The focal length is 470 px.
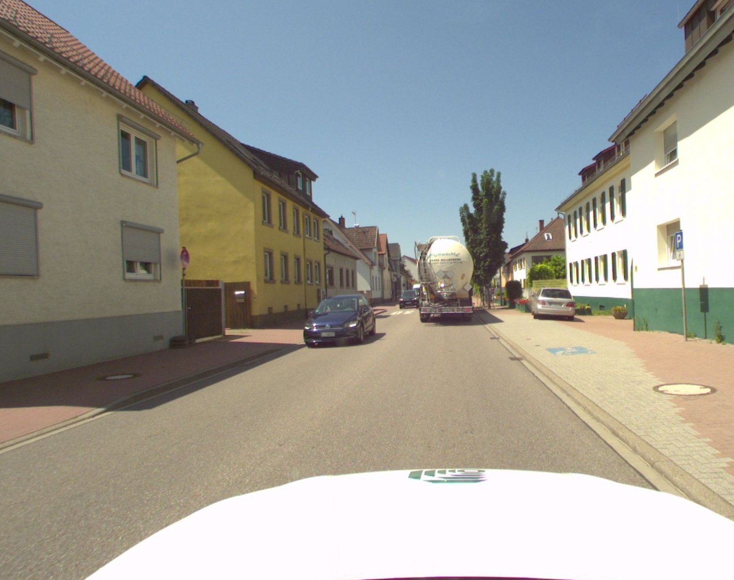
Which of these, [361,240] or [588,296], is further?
[361,240]

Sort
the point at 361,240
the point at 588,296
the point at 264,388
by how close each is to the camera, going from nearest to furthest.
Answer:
the point at 264,388 → the point at 588,296 → the point at 361,240

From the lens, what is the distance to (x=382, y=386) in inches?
301

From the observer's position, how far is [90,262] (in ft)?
40.3

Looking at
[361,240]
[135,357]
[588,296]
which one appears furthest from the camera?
[361,240]

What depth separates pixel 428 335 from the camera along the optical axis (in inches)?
637

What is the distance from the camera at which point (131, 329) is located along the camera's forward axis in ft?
44.1

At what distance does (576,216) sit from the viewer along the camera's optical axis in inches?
1257

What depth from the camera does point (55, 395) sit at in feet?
27.9

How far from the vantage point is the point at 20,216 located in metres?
10.5

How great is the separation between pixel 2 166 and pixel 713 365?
44.1 ft

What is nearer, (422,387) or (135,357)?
(422,387)

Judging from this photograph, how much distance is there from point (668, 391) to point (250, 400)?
5.94 meters

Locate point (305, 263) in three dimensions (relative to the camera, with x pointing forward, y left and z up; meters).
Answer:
(28.69, 3.39, 1.52)

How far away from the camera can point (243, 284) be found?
21.7 metres

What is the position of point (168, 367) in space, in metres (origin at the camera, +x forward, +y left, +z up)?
(11.13, 4.22, -1.68)

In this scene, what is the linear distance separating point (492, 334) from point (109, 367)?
10.7 m

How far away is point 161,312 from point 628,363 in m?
12.7

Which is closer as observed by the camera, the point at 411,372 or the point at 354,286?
the point at 411,372

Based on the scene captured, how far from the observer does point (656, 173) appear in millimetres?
12757

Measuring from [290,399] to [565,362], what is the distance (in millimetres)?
5234

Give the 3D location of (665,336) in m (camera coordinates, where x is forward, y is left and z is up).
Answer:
(11.19, -7.75, -1.18)

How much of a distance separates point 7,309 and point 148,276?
4506mm
